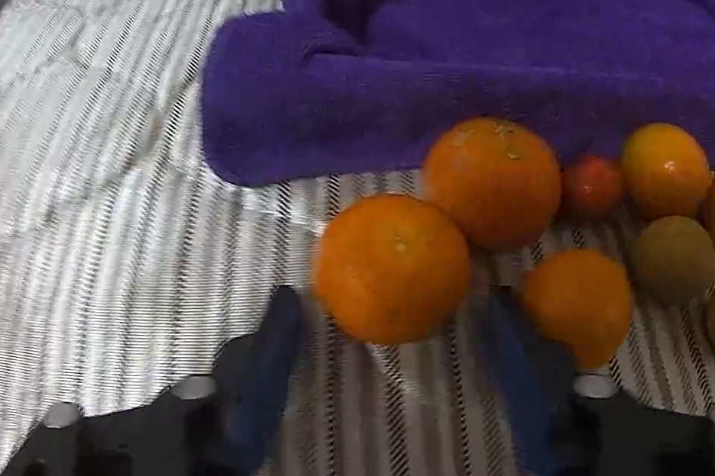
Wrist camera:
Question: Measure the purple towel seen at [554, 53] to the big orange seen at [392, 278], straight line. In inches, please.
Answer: 5.3 in

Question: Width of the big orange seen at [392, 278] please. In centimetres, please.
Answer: 3.8 cm

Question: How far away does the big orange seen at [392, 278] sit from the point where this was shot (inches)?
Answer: 4.2 in

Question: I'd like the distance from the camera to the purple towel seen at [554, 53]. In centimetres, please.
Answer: 19.2 cm

